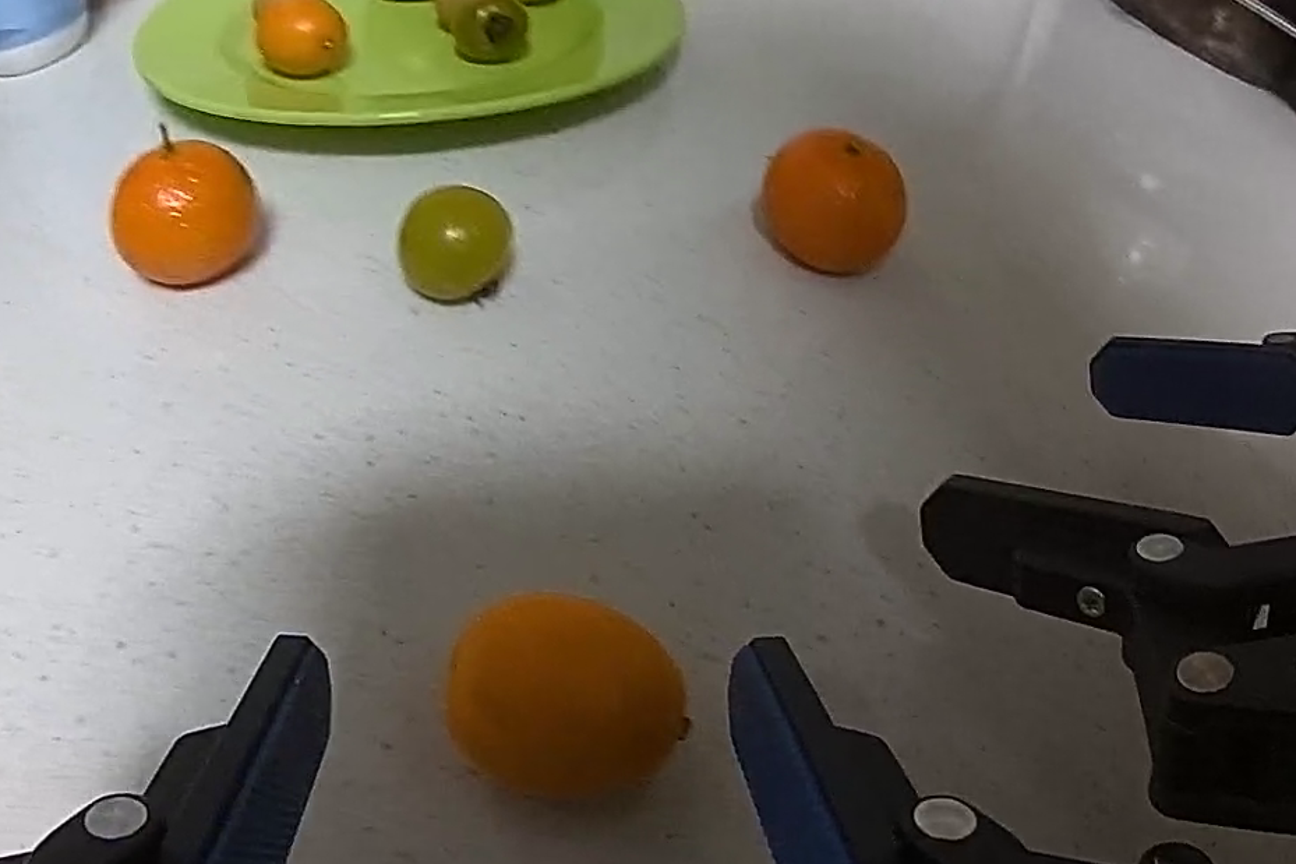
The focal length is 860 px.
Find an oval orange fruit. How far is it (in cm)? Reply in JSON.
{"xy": [186, 201], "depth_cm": 20.0}
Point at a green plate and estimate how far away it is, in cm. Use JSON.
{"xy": [620, 24], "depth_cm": 31.3}
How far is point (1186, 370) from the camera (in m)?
0.145
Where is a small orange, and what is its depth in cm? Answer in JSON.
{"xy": [836, 201], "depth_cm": 21.2}
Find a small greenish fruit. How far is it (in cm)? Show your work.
Position in the image: (456, 239)
Edges: (455, 186), (455, 302)
Size in the image = 302 - 186 = 116 px
Actual size ≈ 2.9 cm
Distance = focal length · actual size / size in the image = 860 · 2.9 / 116 = 21.5 cm
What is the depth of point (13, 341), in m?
0.206
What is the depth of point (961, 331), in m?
0.220
